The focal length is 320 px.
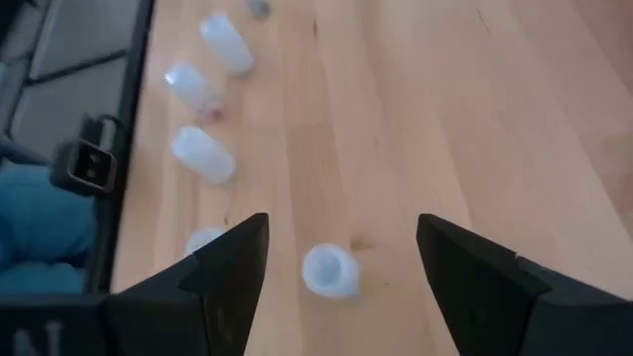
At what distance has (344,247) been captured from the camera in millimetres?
262

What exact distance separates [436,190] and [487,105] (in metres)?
0.091

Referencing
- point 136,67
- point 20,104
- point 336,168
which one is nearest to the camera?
point 336,168

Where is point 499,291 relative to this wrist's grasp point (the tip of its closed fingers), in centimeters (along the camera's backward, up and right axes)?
(3.9, -0.6, 3.0)

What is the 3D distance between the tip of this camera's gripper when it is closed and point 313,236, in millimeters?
167

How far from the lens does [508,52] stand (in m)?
0.293

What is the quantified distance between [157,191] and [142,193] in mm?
19

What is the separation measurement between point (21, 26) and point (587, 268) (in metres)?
3.364

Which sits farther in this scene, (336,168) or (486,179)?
(336,168)

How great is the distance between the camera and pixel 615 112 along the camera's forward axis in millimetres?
249

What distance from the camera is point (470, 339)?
0.080 metres

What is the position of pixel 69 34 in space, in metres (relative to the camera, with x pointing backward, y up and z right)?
(-2.118, 0.960, -1.638)

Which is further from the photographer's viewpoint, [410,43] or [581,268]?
[410,43]

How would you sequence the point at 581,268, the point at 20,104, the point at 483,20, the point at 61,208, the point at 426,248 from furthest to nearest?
the point at 20,104, the point at 61,208, the point at 483,20, the point at 581,268, the point at 426,248

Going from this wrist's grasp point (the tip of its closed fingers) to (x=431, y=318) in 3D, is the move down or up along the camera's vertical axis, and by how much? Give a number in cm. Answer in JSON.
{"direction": "down", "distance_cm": 8.1}

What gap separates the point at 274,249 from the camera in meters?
0.277

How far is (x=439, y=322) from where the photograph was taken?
0.736ft

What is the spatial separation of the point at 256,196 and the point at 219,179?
0.133ft

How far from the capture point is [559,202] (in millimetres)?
235

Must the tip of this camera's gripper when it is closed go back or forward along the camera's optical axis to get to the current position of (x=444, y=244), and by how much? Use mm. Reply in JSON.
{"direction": "back", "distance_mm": 18}

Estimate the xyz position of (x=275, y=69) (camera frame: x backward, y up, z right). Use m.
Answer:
(-0.358, 0.121, -0.045)

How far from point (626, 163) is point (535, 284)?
25.1cm

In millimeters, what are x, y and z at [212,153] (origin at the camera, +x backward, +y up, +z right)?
(-282, 21, -91)

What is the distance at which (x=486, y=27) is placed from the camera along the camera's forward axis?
0.310 meters

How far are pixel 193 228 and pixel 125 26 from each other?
221.6 centimetres

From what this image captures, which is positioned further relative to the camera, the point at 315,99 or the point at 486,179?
the point at 315,99

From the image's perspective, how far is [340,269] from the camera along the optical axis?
19.9 cm
